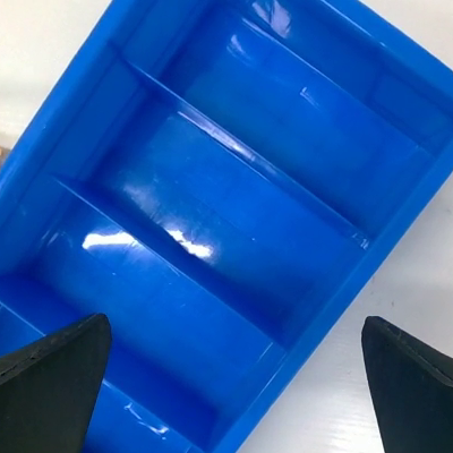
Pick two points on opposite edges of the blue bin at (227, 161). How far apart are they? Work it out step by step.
Physical span: about 19.5 cm
Edge pixels: (26, 132), (310, 351)
Span in the image = sqrt((310 - 26)^2 + (351 - 132)^2) = 359 px
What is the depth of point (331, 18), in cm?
24.4
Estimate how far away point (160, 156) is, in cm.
31.8
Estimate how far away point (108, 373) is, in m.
0.282
